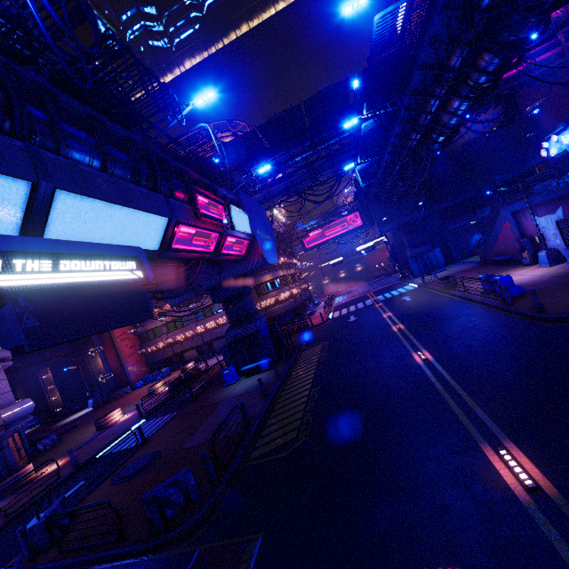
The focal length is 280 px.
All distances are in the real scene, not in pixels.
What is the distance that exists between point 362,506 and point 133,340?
4270cm

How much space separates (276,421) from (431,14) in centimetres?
1703

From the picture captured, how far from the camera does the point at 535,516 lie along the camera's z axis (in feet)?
16.2

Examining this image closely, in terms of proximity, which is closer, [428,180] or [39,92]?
[39,92]

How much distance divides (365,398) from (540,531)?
681cm

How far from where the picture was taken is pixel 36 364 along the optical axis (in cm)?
3478

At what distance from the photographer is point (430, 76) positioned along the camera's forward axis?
14109mm

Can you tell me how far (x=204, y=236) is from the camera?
14391 millimetres

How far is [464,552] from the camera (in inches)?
191

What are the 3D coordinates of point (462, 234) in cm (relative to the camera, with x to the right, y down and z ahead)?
(2275, -641, 3631)

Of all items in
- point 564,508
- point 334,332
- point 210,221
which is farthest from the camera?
point 334,332

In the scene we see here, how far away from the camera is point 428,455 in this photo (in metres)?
7.25

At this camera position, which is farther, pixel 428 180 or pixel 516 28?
pixel 428 180

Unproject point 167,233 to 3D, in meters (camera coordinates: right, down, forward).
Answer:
(-4.67, -2.04, 11.37)

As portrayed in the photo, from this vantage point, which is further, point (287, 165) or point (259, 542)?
point (287, 165)

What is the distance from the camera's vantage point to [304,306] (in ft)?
156

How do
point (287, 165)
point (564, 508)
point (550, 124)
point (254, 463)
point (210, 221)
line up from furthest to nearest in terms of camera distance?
point (550, 124)
point (287, 165)
point (210, 221)
point (254, 463)
point (564, 508)

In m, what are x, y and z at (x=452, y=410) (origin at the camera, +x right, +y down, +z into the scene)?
(5.08, 3.81, 8.62)

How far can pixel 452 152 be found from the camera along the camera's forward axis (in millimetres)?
37781

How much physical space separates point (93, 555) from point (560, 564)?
11.1m

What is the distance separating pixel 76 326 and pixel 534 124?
158ft

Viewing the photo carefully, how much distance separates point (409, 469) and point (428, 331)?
1077 cm

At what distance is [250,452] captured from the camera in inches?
429
